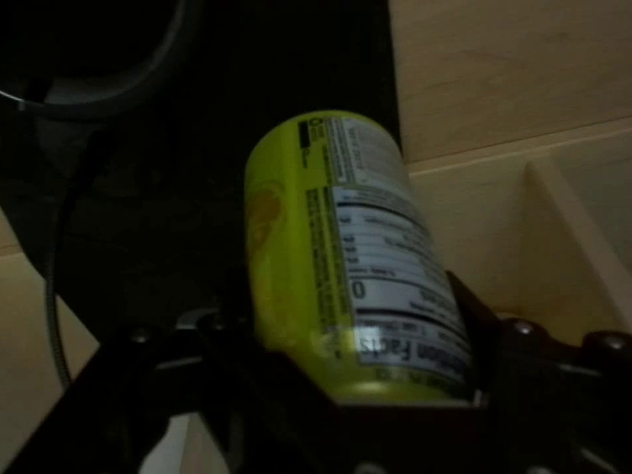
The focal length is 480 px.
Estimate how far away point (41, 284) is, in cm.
57.2
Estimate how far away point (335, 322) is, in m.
0.11
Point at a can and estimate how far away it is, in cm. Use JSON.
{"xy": [358, 315], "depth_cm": 11.3}
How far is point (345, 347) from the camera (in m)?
0.11
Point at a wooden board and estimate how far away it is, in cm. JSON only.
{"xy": [519, 70], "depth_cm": 36.4}
